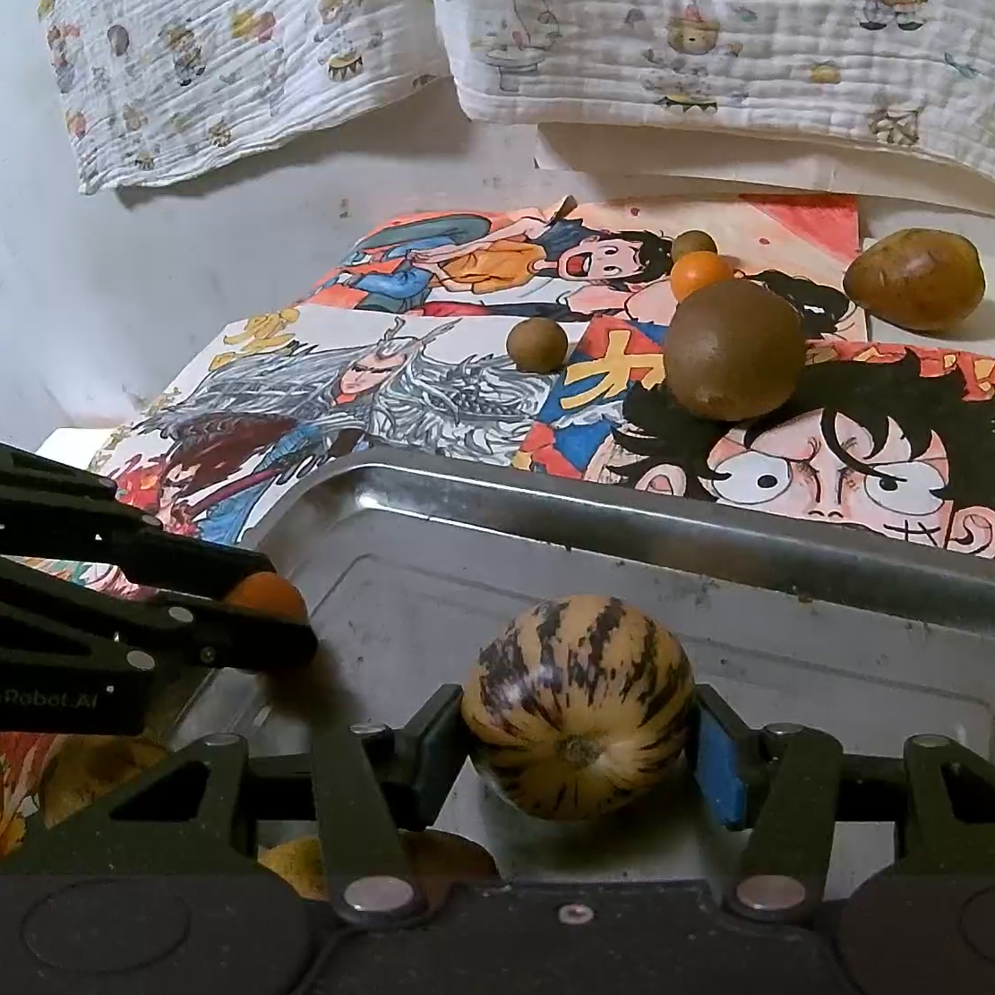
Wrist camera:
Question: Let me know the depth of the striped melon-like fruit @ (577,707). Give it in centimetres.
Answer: around 12.2 cm

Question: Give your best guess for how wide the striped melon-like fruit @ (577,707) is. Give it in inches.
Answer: around 1.9 in

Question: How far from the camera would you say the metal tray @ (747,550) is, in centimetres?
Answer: around 20.3 cm

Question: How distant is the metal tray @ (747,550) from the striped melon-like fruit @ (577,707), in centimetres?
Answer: around 10.1 cm

